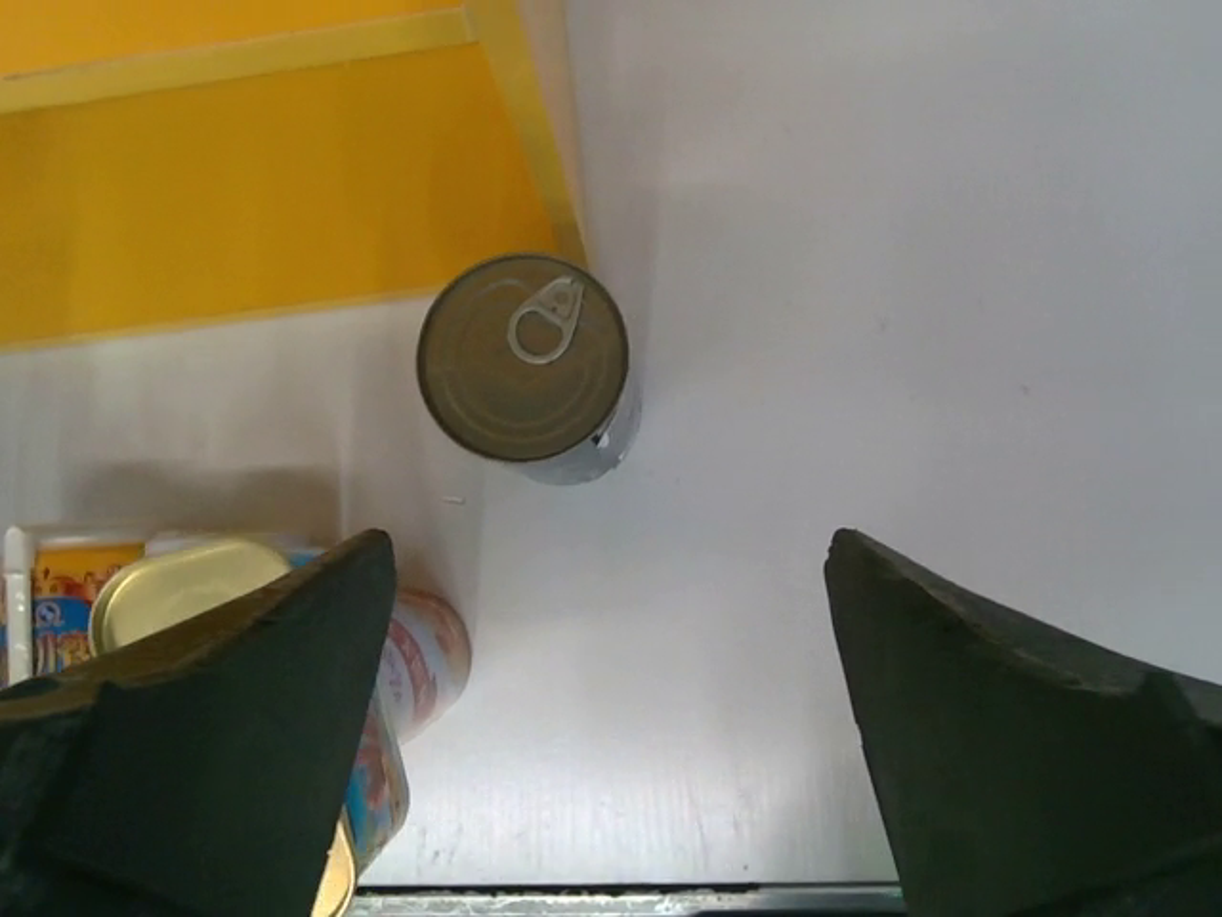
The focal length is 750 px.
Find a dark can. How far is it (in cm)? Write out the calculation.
Pixel: (524, 363)
Endpoints: (494, 459), (577, 268)
Apparent size = sqrt((577 - 494)**2 + (459 - 268)**2) = 208 px
Physical size ~ 7.2 cm
Distance from the camera = focal length * physical size / apparent size = 750 * 7.2 / 208 = 26.0 cm
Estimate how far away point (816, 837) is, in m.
0.33
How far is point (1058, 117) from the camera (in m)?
0.36
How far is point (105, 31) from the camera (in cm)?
18.8
